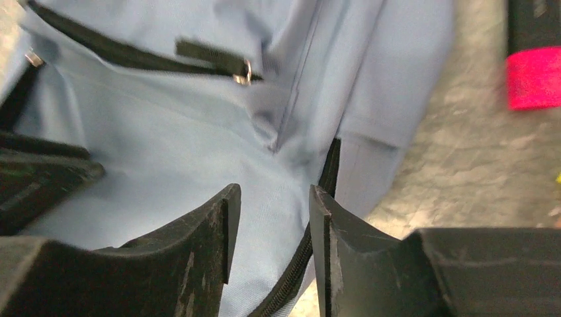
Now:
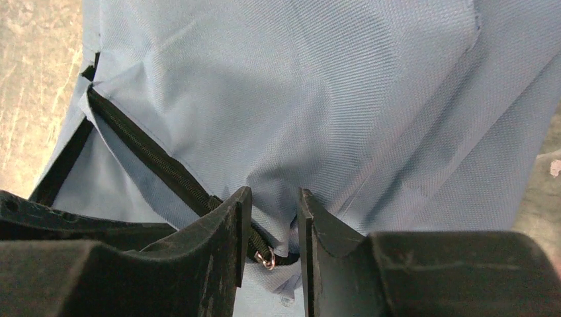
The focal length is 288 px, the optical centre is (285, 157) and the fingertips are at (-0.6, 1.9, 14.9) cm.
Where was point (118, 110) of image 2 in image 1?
[63, 18]
